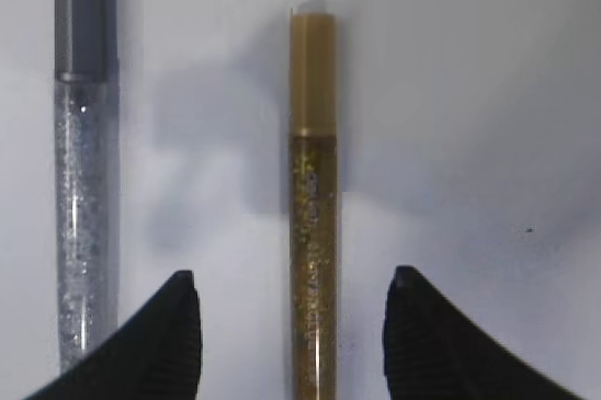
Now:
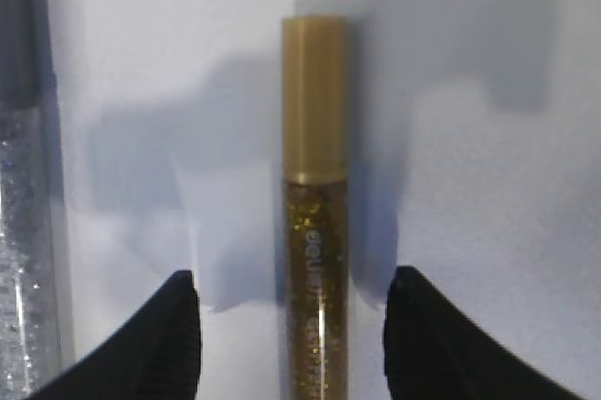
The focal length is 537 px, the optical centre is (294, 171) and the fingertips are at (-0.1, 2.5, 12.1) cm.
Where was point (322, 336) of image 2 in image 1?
[318, 258]
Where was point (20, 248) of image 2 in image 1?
[88, 191]
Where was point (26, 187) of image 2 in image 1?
[96, 144]
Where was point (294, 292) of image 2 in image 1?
[296, 222]
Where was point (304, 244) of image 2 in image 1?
[304, 182]
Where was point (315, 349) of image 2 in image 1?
[312, 266]
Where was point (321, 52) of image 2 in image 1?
[319, 42]
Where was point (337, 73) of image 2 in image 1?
[330, 54]
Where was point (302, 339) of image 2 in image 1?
[301, 259]
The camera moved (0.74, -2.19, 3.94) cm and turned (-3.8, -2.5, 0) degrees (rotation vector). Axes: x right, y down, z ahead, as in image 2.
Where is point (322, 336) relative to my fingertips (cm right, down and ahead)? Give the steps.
Same point in image 1: (318, 258)
Lens distortion: small
Corrected for the turn = (318, 258) rotated by (3.8, 2.5, 0) degrees = (341, 222)
Parallax in y = 222 - 336 = -114 px
Pixels from centre = 222 - 171 = 51 px
Depth = (focal length * move down - pixels from centre * move ahead) / parallax = (537 * (-2.19) - 51 * 3.94) / (-114) = (-1176.03 - 200.94) / (-114) = -1376.97 / (-114) = 12.1 cm
Right of the camera = (x - centre x) * depth / focal length = (322 - 294) * 12.1 / 537 = 0.6 cm
Down from the camera = (y - centre y) * depth / focal length = (336 - 171) * 12.1 / 537 = 3.7 cm
Offset = (right, down, depth) - fingertips = (0.6, 3.7, 12.1) - (-0.1, 2.5, 12.1) = (0.7, 1.2, 0.0) cm
Between the fingers? maybe
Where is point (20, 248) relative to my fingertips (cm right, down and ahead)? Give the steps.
Same point in image 1: (88, 191)
Lens distortion: small
Corrected for the turn = (88, 191) rotated by (3.8, 2.5, 0) degrees = (115, 155)
Parallax in x = 115 - 20 = 95 px
Pixels from centre = 115 - 294 = -179 px
Depth = (focal length * move right - pixels from centre * move ahead) / parallax = (537 * 0.74 - (-179) * 3.94) / 95 = (397.38 - (-705.26)) / 95 = 1102.64 / 95 = 11.6 cm
Right of the camera = (x - centre x) * depth / focal length = (20 - 294) * 11.6 / 537 = -5.9 cm
Down from the camera = (y - centre y) * depth / focal length = (248 - 171) * 11.6 / 537 = 1.7 cm
Offset = (right, down, depth) - fingertips = (-5.9, 1.7, 11.6) - (-0.1, 2.5, 12.1) = (-5.8, -0.8, -0.5) cm
Between the fingers? no
